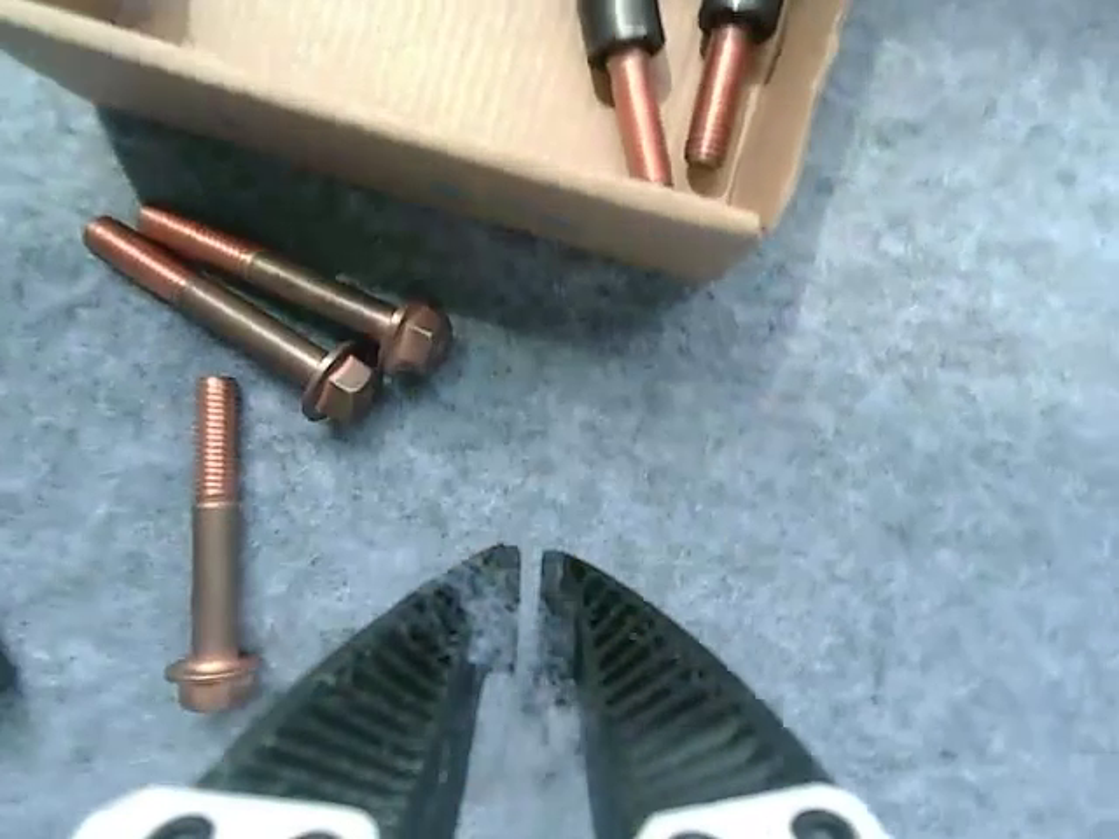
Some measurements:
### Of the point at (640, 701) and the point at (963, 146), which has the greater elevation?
The point at (640, 701)

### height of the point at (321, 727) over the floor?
10.0 centimetres

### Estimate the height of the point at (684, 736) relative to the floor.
9.9 centimetres

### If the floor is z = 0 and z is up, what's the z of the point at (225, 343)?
0.0 centimetres

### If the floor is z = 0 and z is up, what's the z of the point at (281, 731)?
10.2 centimetres

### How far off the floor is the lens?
18.6 centimetres

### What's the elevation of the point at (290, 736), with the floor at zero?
10.2 centimetres

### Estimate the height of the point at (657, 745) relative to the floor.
10.0 centimetres

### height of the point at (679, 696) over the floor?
9.3 centimetres

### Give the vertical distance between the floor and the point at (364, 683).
9.3 centimetres

